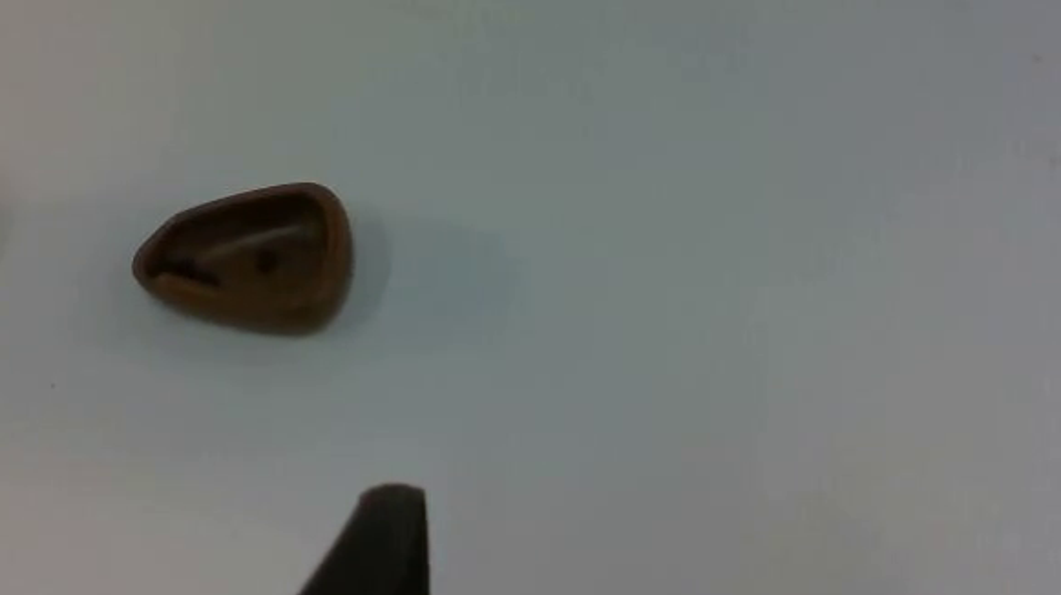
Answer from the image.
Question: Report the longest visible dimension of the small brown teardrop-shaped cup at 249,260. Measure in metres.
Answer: 0.097 metres

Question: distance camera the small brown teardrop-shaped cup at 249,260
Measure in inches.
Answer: 19.6 inches

